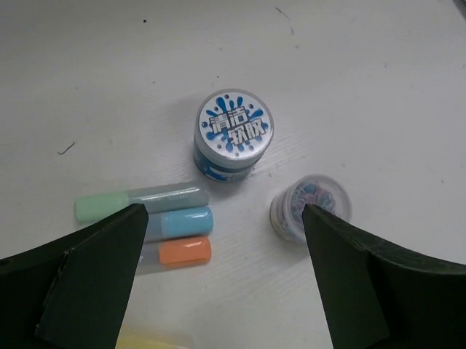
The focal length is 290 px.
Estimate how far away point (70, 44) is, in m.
0.296
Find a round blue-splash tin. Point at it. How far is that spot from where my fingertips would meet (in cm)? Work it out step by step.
Where the fingertips would meet: pixel (223, 209), depth ≈ 14.9 cm
Round blue-splash tin: pixel (234, 131), depth ≈ 22.5 cm
Forward = object depth - fingertip depth = 22.5 - 14.9 = 7.6 cm
Right of the fingertips ≈ 0.5 cm
Down from the fingertips ≈ -5.4 cm
Distance = √(forward² + right² + down²) = √(7.6² + 0.5² + (-5.4)²) = 9.3 cm
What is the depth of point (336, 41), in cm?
35.3
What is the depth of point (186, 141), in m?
0.290
